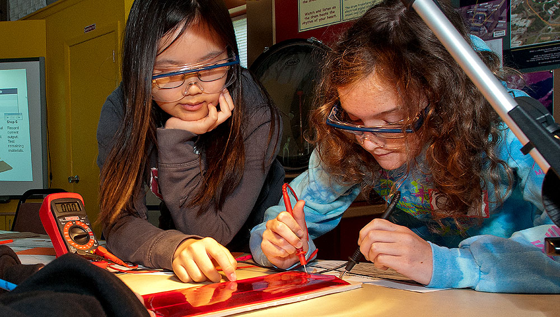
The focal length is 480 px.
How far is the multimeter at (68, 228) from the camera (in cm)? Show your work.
Endpoints: (57, 192), (79, 254)
Actual span ≈ 14.4 cm
Span in the image = √((79 - 57)² + (254 - 192)²) = 66 px
Depth = focal length × actual span / span in the image = 480 × 14.4 / 66 = 104.7 cm
